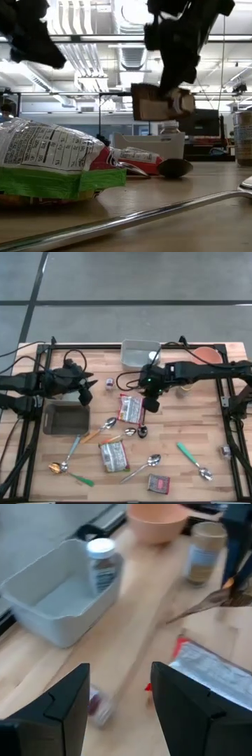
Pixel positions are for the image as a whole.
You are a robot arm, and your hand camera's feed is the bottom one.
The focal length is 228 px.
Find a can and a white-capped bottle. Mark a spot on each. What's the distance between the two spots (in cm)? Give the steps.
Can: pixel (204, 552), depth ≈ 40.7 cm
White-capped bottle: pixel (102, 563), depth ≈ 38.2 cm
Offset across the image ≈ 18.6 cm
Depth offset = 40.7 - 38.2 = 2.5 cm
Straight-line distance = √(offset across the image² + depth offset²) = √(18.6² + 2.5²) = 18.8 cm
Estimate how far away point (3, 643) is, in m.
0.393
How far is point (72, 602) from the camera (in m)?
0.447
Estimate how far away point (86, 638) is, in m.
0.394
